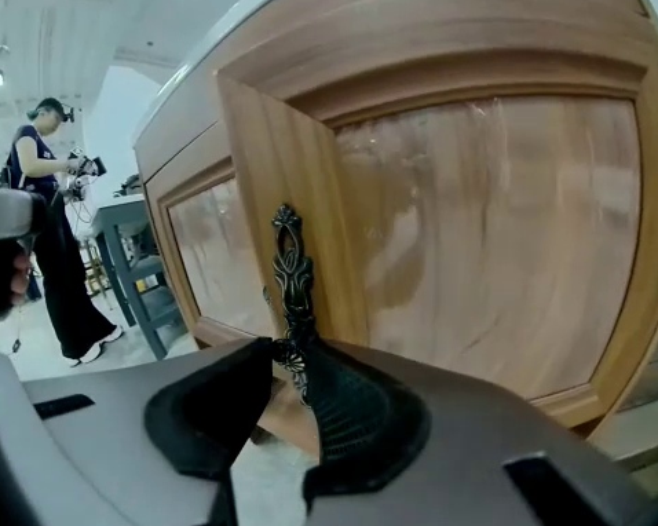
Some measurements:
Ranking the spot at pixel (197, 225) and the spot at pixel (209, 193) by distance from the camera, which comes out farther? spot at pixel (197, 225)
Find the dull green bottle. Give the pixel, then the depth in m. No dull green bottle in this image
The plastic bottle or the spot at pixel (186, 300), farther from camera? Not visible
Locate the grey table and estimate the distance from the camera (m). (113, 248), 0.576 metres
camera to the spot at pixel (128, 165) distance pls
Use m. 1.930
